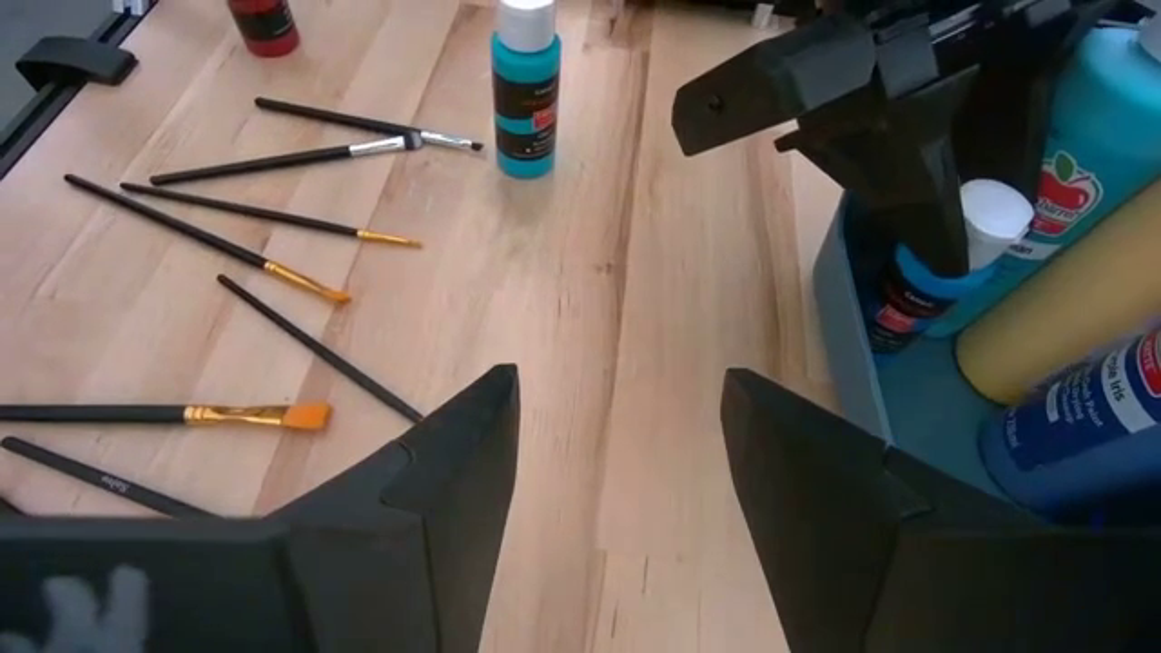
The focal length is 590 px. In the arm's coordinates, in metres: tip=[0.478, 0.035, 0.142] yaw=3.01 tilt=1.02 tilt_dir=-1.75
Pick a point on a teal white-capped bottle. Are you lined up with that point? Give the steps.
Teal white-capped bottle: at (526, 91)
Where the gripper would land, going straight down: (576, 608)
Offset right in the image ≈ -0.031 m
Offset up in the image ≈ 0.214 m
Image right, in the arm's axes = (cos(yaw), sin(yaw)) = (cos(3.01), sin(3.01)) = (-0.991, 0.131)
Image up, in the arm's axes = (-sin(yaw), cos(yaw)) = (-0.131, -0.991)
Move = offset right × image right + offset up × image up = -0.031 × (-0.991, 0.131) + 0.214 × (-0.131, -0.991) = (0.003, -0.216) m
Target = tip + move = (0.478, 0.035) + (0.003, -0.216) = (0.481, -0.181) m
Length of the move = √(0.003² + (-0.216)²) = 0.216 m
Lined up (within 0.02 m)? 0.216 ≥ 0.02, so no
